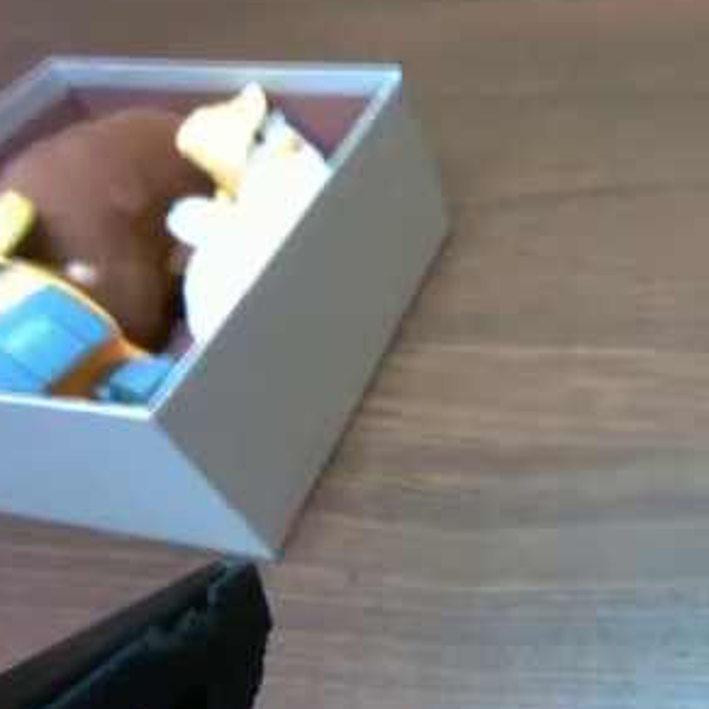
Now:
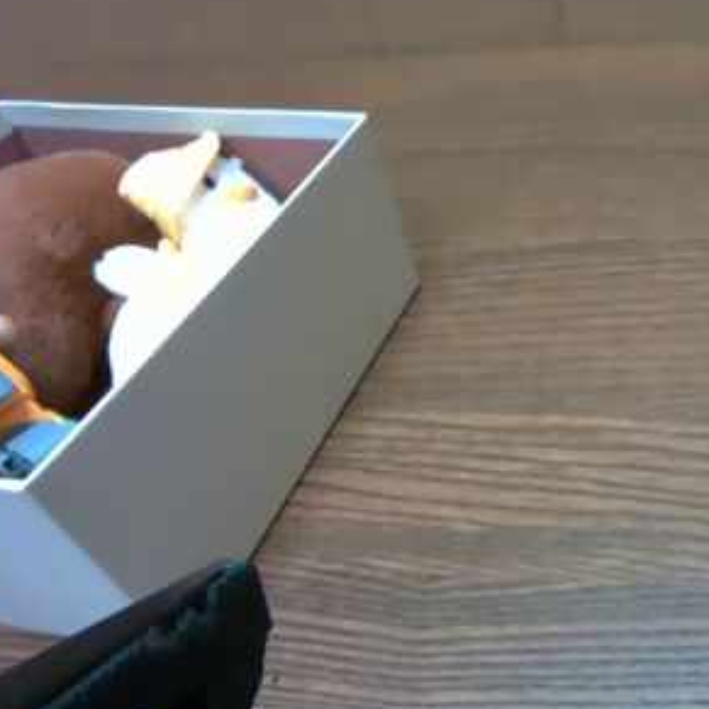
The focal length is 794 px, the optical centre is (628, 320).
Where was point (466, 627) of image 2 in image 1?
[512, 530]
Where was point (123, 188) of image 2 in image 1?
[179, 144]
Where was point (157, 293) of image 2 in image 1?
[226, 245]
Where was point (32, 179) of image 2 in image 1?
[99, 139]
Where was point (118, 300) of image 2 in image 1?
[186, 249]
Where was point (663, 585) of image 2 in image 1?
[683, 494]
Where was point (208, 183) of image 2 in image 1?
[258, 139]
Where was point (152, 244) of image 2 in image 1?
[209, 195]
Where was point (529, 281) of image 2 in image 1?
[553, 224]
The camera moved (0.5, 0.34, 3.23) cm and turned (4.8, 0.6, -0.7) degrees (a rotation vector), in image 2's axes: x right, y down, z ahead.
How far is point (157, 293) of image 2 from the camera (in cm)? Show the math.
In image 1: (226, 245)
Lens distortion: small
Without the rotation = (226, 245) rotated by (-4.8, -0.6, 0.7) degrees = (218, 307)
Disparity in x = 218 - 157 = 61 px
Pixels from centre = 218 - 628 = -410 px
Depth = (focal length · move right - pixels from centre · move ahead) / disparity = (794 · 0.5 - (-410) · 3.23) / 61 = (397 - (-1324.3)) / 61 = 1721.3 / 61 = 28.2 cm
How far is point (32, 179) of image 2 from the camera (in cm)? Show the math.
In image 1: (99, 139)
Lens distortion: too large to triangulate
Depth ≈ 31.8 cm
